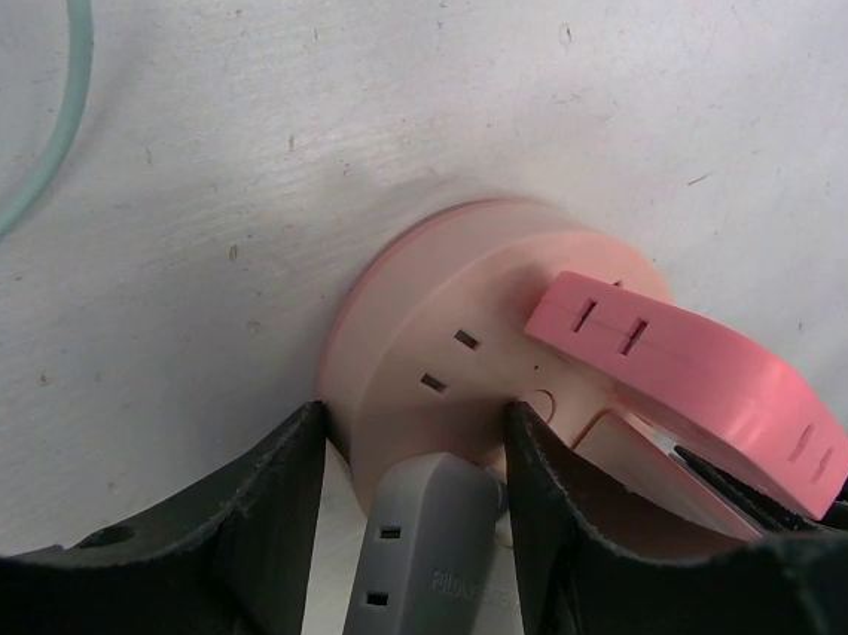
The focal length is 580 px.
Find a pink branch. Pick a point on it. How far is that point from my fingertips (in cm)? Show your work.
Where the fingertips would meet: pixel (416, 407), depth ≈ 14.8 cm
Pink branch: pixel (692, 381), depth ≈ 9.7 cm
Forward = object depth - fingertip depth = 9.7 - 14.8 = -5.1 cm
Right of the fingertips ≈ 4.9 cm
Down from the fingertips ≈ -1.3 cm
Total distance = sqrt(forward^2 + right^2 + down^2) = sqrt((-5.1)^2 + 4.9^2 + (-1.3)^2) = 7.2 cm
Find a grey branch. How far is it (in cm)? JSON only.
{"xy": [417, 559], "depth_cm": 10.9}
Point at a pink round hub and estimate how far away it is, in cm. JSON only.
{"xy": [454, 292], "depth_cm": 12.5}
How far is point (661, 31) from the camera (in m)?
0.162
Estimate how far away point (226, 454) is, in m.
0.143
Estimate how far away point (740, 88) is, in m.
0.190
